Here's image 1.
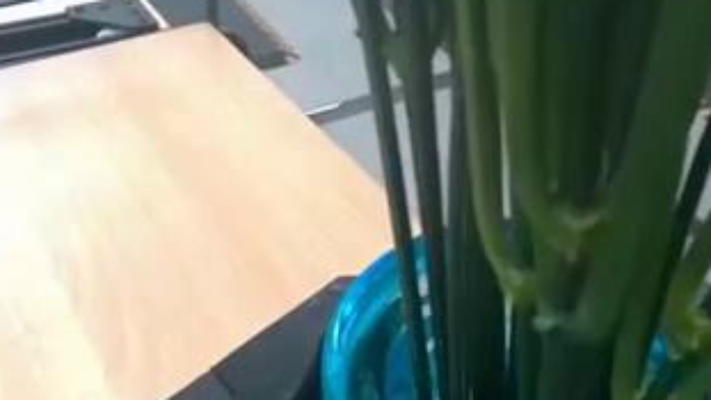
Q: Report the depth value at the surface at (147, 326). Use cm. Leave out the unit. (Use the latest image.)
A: 23.5
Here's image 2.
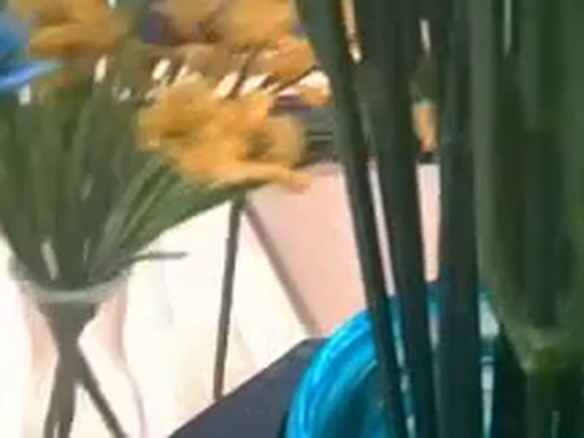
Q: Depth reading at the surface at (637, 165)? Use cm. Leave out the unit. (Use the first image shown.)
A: 5.3
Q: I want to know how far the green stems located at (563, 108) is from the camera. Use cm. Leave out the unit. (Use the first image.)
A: 5.4
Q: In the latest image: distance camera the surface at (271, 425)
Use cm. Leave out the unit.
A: 8.1
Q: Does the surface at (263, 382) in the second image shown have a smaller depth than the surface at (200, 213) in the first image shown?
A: yes
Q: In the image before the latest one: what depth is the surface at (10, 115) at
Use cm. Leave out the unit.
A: 31.6
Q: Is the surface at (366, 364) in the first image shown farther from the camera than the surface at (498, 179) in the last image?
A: yes
